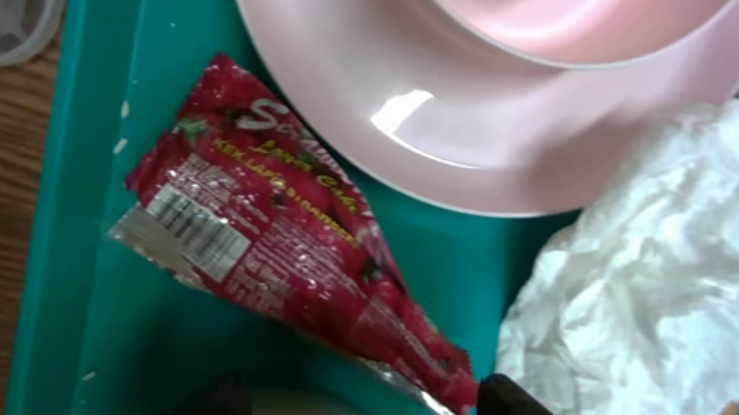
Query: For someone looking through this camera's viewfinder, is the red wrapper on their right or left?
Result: Left
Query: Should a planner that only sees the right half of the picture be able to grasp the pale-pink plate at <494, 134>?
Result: Yes
